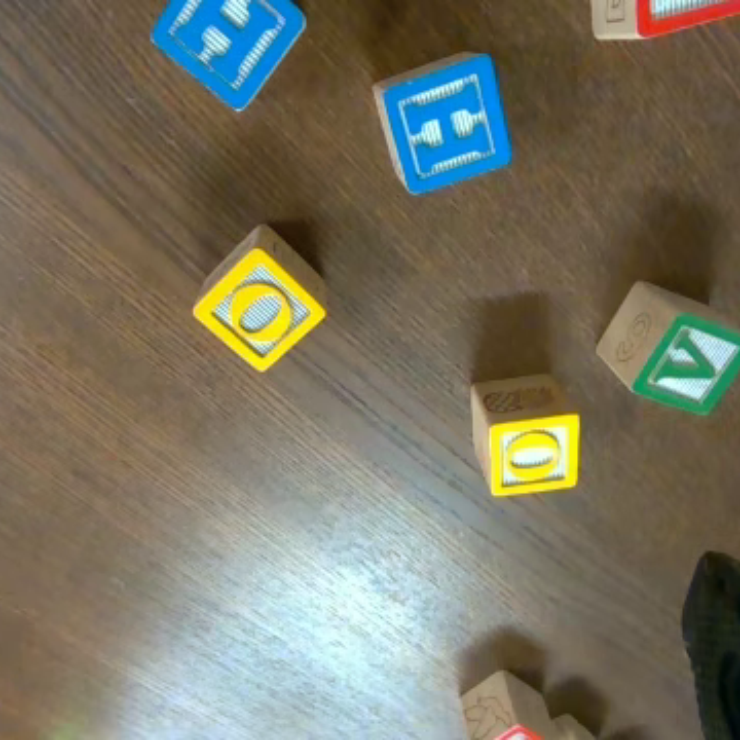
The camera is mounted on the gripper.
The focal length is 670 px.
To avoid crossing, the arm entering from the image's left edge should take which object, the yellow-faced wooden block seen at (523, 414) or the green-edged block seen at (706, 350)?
the yellow-faced wooden block
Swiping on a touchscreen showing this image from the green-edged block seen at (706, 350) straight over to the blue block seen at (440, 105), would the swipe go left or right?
left
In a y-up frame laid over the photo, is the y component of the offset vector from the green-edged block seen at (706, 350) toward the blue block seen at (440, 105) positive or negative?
positive
